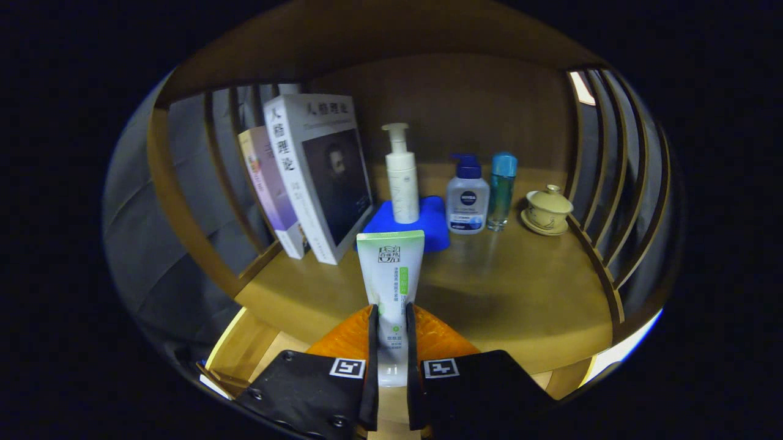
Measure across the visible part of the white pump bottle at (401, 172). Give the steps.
Real size ≈ 4.3 cm
Edge pixels: (387, 175), (416, 171)
Size in pixels = √((416 − 387)² + (175 − 171)²) = 29 px
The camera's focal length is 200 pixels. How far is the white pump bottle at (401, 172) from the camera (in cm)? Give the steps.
Distance = focal length × real size ÷ size in pixels = 200 × 4.3 ÷ 29 = 29.7 cm
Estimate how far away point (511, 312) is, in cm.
17.3
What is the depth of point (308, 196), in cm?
21.5
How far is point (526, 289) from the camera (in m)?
0.193
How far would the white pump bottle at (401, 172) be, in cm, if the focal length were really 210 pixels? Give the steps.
Distance = focal length × real size ÷ size in pixels = 210 × 4.3 ÷ 29 = 31.1 cm
